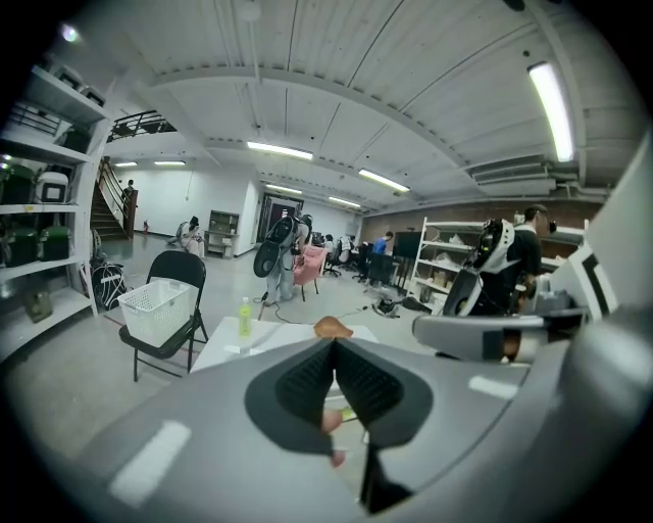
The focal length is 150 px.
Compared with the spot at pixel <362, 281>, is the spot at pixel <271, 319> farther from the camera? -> no
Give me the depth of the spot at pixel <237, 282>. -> Somewhere near 2.46m.
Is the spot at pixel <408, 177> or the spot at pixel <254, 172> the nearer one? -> The spot at pixel <408, 177> sits closer.
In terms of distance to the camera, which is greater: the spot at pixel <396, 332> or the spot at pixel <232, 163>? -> It would be the spot at pixel <232, 163>.
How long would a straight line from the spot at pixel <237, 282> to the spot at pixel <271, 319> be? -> Straight line: 1.28m.
